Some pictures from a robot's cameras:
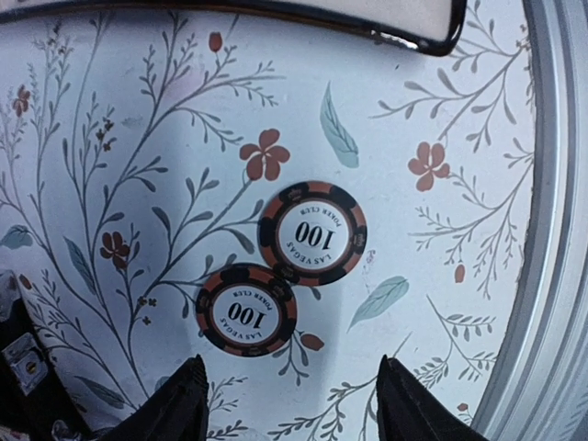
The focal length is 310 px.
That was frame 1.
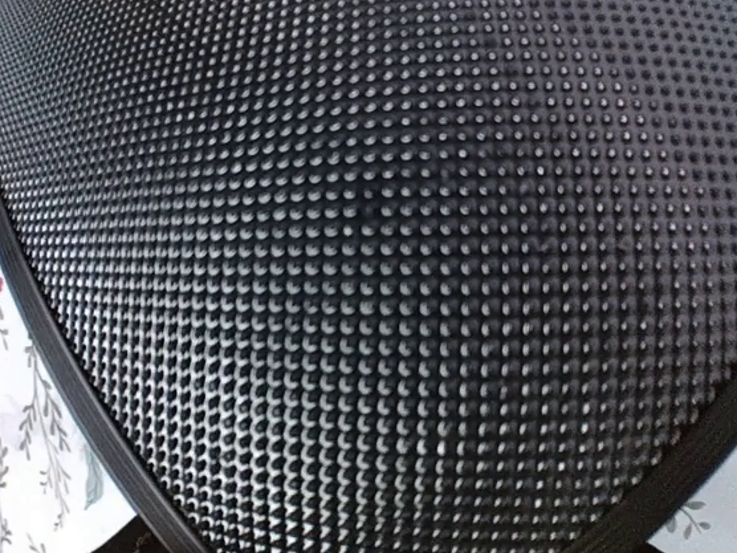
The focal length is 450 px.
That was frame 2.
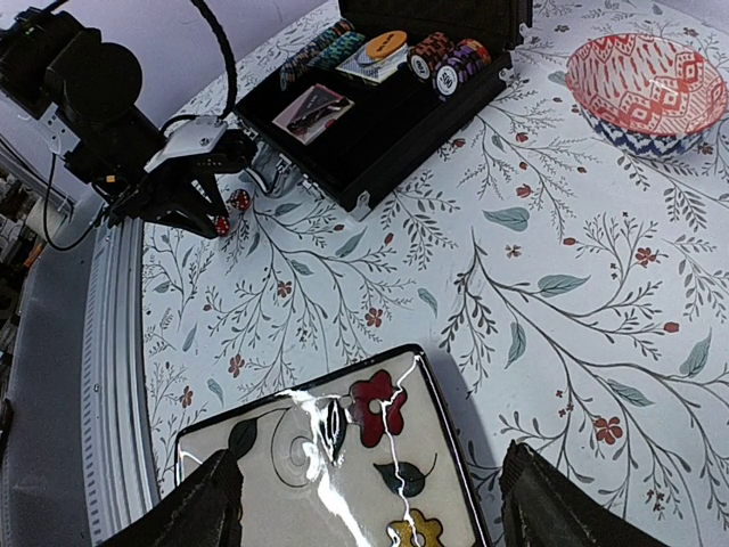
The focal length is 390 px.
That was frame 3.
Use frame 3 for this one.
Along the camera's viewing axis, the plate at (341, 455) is 21cm out.
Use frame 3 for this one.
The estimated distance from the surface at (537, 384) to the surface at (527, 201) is 13cm.
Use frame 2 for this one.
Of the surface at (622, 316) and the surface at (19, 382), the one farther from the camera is the surface at (19, 382).
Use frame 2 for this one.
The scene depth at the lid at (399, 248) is 5cm.
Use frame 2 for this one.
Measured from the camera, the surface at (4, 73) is 7cm away.
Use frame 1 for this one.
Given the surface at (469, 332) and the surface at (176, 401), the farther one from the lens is the surface at (469, 332).
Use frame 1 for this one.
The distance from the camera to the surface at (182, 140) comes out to 11cm.
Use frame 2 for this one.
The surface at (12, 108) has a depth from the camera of 7cm.
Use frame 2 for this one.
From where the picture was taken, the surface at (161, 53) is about 6cm away.
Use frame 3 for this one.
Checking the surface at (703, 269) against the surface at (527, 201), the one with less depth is the surface at (703, 269).
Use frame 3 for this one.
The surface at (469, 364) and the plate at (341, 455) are 9cm apart.
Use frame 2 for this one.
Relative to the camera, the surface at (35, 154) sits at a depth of 6cm.
